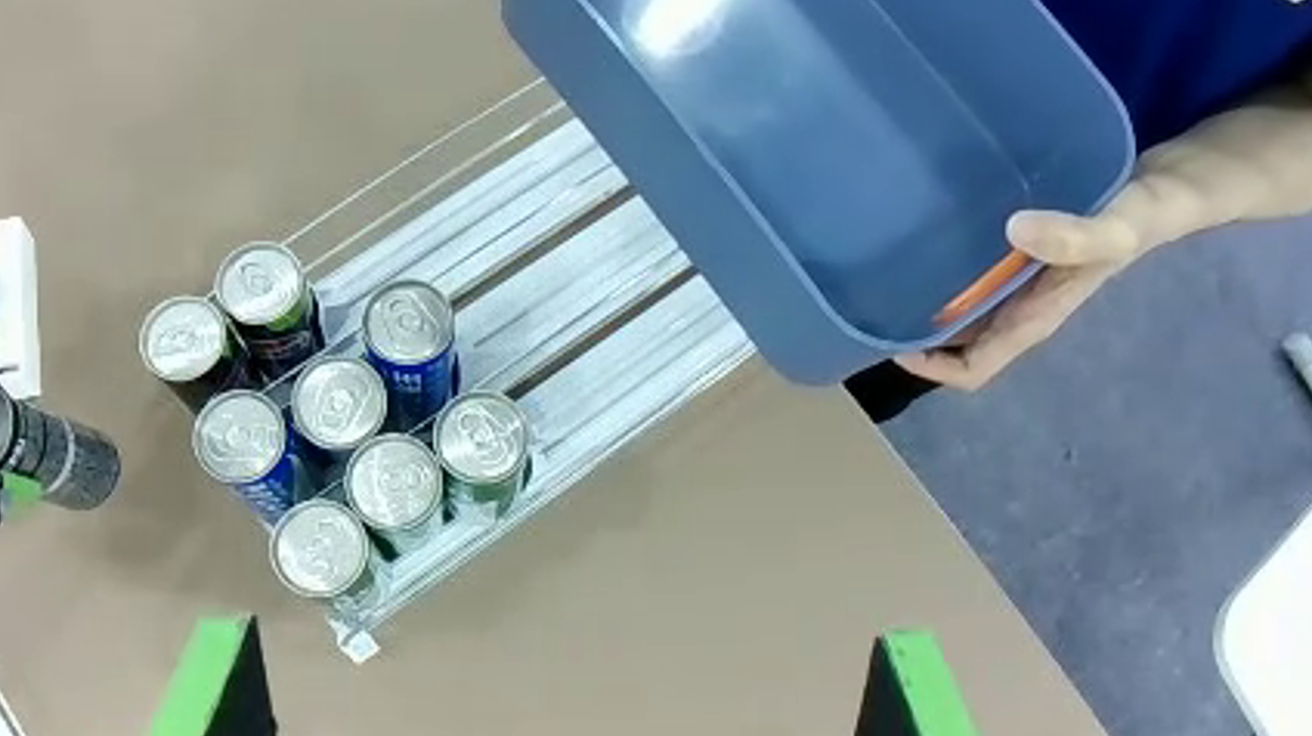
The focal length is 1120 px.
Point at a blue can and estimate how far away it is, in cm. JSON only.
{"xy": [406, 323], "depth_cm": 61.4}
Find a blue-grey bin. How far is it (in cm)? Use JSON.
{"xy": [799, 51], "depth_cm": 57.2}
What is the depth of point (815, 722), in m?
0.686
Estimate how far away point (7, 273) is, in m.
0.431
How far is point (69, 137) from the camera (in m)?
0.799
